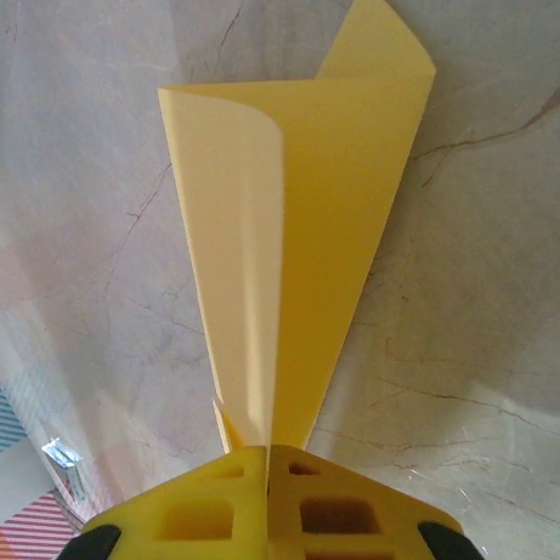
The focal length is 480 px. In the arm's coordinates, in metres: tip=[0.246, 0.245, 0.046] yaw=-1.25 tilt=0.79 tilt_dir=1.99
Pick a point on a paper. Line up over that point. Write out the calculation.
Paper: pixel (287, 167)
Where the gripper would land: (371, 385)
Gap right in the picture ≈ -0.008 m
Gap up in the picture ≈ 0.056 m
Picture right, in the arm's axes = (cos(yaw), sin(yaw)) = (cos(-1.25), sin(-1.25)) = (0.315, -0.949)
Picture up, in the arm's axes = (-sin(yaw), cos(yaw)) = (0.949, 0.315)
Move = gap right × picture right + gap up × picture up = -0.008 × (0.315, -0.949) + 0.056 × (0.949, 0.315) = (0.051, 0.025) m
Target = tip + move = (0.246, 0.245) + (0.051, 0.025) = (0.297, 0.270) m
Distance to move = √(0.051² + 0.025²) = 0.057 m
Lined up before moving (within 0.02 m)? 0.057 ≥ 0.02, so no
